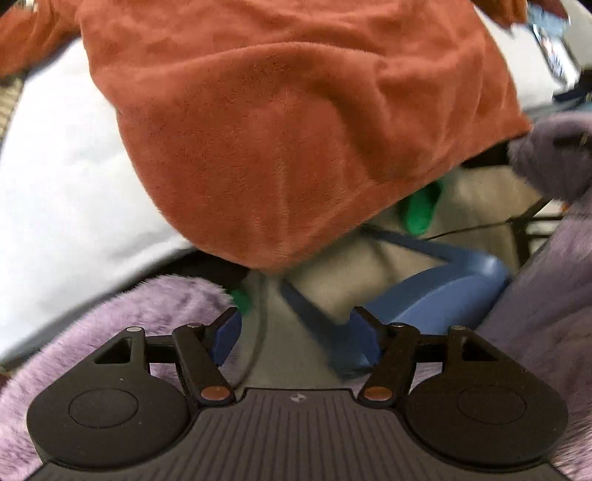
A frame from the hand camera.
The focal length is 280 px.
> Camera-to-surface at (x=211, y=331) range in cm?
10.2 cm
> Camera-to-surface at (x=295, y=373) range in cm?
77.0 cm
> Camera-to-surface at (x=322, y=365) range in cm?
78.5 cm
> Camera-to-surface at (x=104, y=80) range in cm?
14.6 cm
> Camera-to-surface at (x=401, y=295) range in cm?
29.8 cm
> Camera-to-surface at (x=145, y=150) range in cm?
16.8 cm
